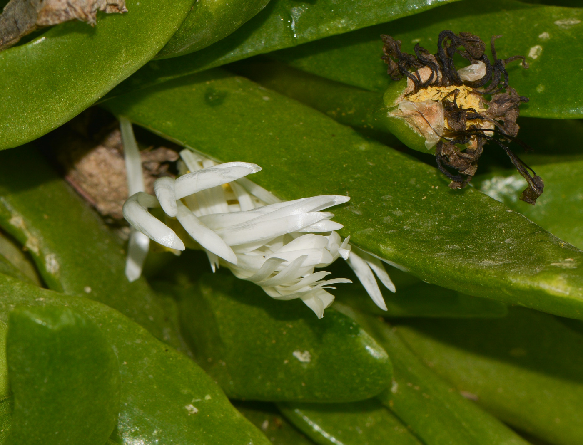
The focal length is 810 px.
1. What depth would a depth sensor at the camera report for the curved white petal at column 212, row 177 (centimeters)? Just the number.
7
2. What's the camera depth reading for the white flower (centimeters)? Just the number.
7
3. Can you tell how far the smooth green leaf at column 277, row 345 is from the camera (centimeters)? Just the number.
8
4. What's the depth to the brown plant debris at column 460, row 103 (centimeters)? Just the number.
7
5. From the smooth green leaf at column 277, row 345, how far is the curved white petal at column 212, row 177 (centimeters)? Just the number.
2
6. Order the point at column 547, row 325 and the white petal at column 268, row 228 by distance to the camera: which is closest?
white petal at column 268, row 228
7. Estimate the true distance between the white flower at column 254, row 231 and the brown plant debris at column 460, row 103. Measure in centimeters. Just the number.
2
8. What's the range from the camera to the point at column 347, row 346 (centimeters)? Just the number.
8
